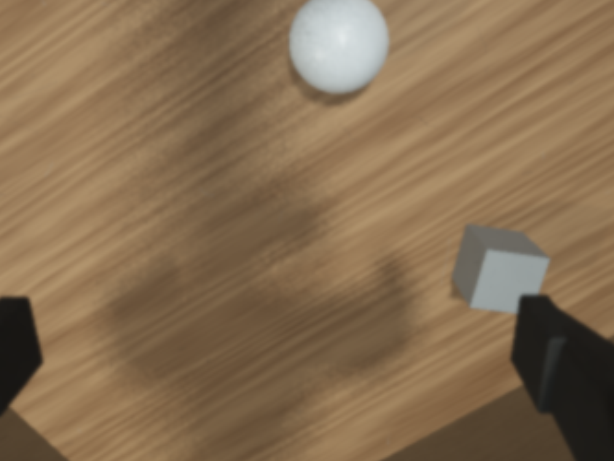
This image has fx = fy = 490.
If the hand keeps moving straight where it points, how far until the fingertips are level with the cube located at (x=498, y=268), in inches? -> 4.7in.
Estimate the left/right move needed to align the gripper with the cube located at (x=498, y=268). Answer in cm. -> Right: 9.4cm.
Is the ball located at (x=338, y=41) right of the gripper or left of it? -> Right.
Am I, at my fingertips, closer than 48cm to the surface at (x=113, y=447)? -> Yep.
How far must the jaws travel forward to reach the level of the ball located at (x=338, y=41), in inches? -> 4.2in.
